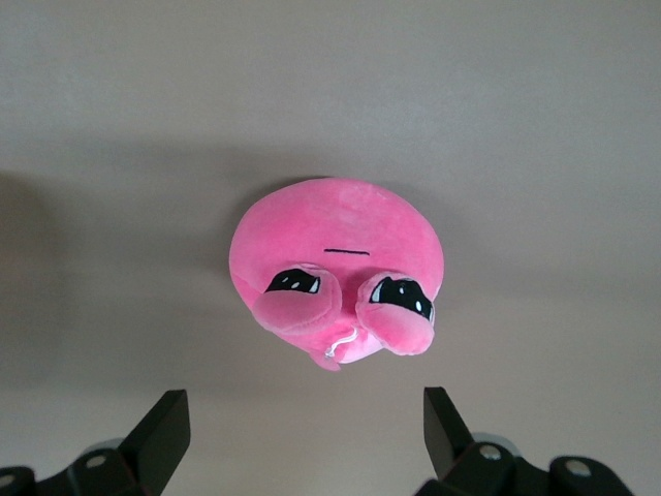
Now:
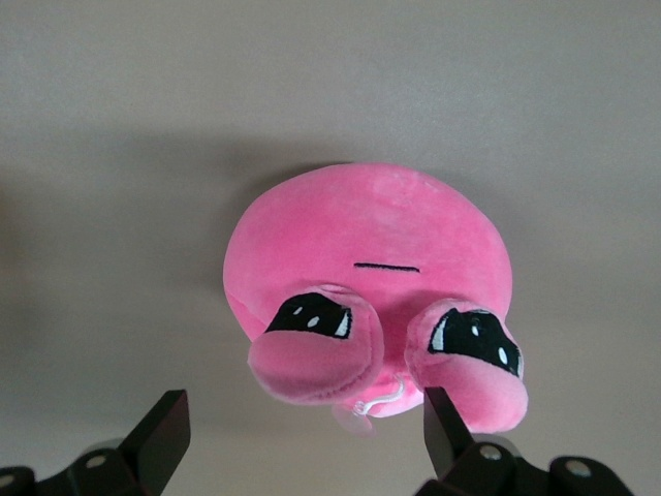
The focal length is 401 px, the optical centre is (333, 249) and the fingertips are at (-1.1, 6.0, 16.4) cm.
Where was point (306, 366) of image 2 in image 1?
[290, 309]
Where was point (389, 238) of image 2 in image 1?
[349, 232]
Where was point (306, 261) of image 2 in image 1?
[290, 248]
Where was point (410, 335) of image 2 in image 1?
[359, 294]
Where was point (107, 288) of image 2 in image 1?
[131, 276]
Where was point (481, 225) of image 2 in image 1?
[418, 223]
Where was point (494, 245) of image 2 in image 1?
[427, 237]
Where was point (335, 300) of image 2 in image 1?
[310, 272]
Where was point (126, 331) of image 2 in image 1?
[147, 311]
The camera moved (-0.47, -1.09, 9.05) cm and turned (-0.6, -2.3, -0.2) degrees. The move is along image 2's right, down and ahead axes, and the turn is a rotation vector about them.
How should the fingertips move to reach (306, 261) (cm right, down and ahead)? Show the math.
Same point in image 1: (290, 248)
Lens distortion: small, but the parallax is too slight for a reliable depth
Estimated depth ≈ 21.1 cm
Right of the camera = (x - centre x) * depth / focal length = (306 - 333) * 21.1 / 401 = -1.4 cm
Down from the camera = (y - centre y) * depth / focal length = (261 - 249) * 21.1 / 401 = 0.6 cm
From the fingertips = (right, down, depth) - fingertips = (-1.4, 0.6, 21.1) - (-1.1, 6.0, 16.4) = (-0.3, -5.4, 4.7) cm
Would the fingertips close on that exact spot? no
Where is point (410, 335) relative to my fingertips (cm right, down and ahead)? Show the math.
Same point in image 1: (359, 294)
Lens distortion: small
Without the rotation = (359, 294) rotated by (0.6, 2.3, 0.2) degrees = (375, 290)
Shift in y = 290 - 335 = -45 px
Pixels from centre = 290 - 249 = 41 px
Depth = (focal length * move down - pixels from centre * move ahead) / shift = (401 * (-1.09) - 41 * 9.05) / (-45) = (-437.09 - 371.05) / (-45) = -808.14 / (-45) = 18.0 cm
Right of the camera = (x - centre x) * depth / focal length = (410 - 333) * 18.0 / 401 = 3.5 cm
Down from the camera = (y - centre y) * depth / focal length = (335 - 249) * 18.0 / 401 = 3.9 cm
From the fingertips = (right, down, depth) - fingertips = (3.5, 3.9, 18.0) - (-1.1, 6.0, 16.4) = (4.6, -2.1, 1.6) cm
Would the fingertips close on that exact spot? no
